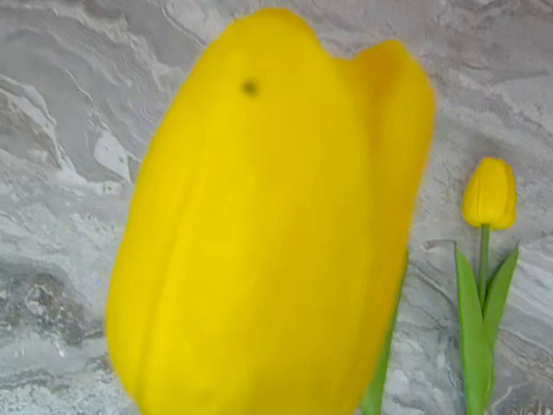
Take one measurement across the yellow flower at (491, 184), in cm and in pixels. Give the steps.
Actual size ≈ 4.4 cm
Endpoints: (487, 225), (495, 157)
Size in the image = sqrt((495 - 487)^2 + (225 - 157)^2) = 68 px
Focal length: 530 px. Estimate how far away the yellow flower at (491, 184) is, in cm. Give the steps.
Depth = focal length * actual size / size in the image = 530 * 4.4 / 68 = 34.3 cm
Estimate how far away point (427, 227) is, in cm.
37.8
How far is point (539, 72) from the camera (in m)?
0.41
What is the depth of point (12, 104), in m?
0.39
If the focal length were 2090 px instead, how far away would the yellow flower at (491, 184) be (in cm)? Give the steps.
Depth = focal length * actual size / size in the image = 2090 * 4.4 / 68 = 135.2 cm
